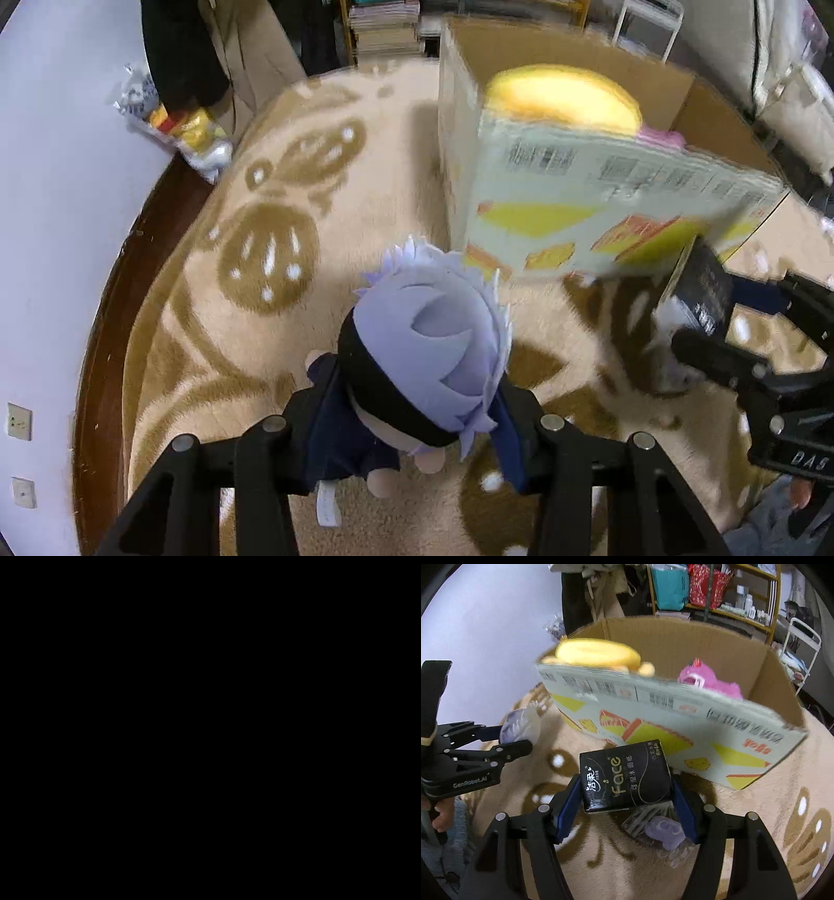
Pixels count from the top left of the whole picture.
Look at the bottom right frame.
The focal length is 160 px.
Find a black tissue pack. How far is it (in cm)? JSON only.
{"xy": [627, 775], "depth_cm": 10.9}
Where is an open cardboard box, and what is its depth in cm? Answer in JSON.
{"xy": [679, 723], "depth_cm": 10.5}
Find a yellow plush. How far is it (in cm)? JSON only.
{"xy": [598, 653], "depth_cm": 12.5}
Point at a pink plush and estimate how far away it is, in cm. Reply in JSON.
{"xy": [707, 680], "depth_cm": 16.7}
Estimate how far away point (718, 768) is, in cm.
12.3
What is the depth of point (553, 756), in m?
0.208
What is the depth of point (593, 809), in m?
0.102
